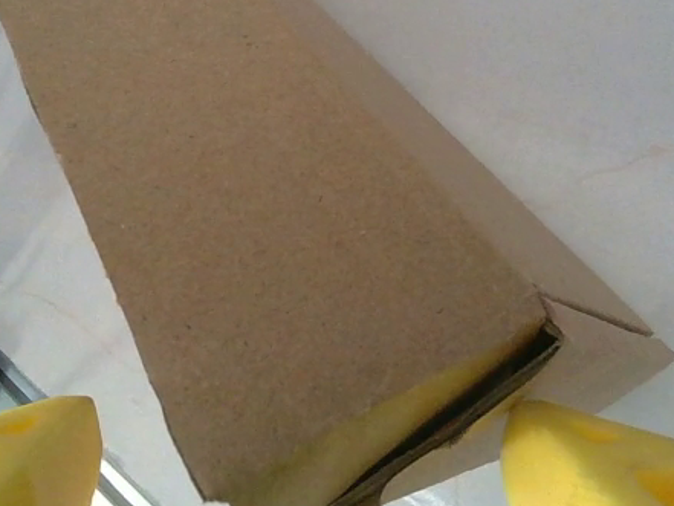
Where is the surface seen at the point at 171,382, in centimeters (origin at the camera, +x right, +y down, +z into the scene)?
(-2.5, 2.0, 9.1)

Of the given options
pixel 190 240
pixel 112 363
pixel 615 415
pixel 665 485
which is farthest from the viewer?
pixel 112 363

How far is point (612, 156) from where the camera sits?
246 millimetres

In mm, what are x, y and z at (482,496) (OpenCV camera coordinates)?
(59, 100, 260)

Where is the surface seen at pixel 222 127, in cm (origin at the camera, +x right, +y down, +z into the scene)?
(-2.2, -2.4, 11.4)

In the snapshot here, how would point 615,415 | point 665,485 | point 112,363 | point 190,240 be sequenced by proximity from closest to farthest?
point 665,485, point 190,240, point 615,415, point 112,363

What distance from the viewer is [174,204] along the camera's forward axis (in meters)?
0.108

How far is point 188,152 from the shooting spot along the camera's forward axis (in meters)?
0.113

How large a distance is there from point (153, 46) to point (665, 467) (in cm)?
11.5

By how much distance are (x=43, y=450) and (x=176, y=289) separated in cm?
3.3

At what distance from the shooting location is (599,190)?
0.247 m

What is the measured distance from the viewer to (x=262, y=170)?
110 millimetres

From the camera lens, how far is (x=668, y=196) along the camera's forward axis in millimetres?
236

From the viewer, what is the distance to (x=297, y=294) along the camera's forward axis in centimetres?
9.8

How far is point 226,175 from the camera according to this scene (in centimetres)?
11.0

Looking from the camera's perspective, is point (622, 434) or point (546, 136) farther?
point (546, 136)

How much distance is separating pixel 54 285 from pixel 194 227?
348mm

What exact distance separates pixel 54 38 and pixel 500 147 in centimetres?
19.6

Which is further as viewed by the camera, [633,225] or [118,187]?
[633,225]

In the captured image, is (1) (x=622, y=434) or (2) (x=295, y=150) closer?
(1) (x=622, y=434)

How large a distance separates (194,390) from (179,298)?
0.053 feet

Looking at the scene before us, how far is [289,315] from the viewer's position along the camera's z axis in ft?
0.317
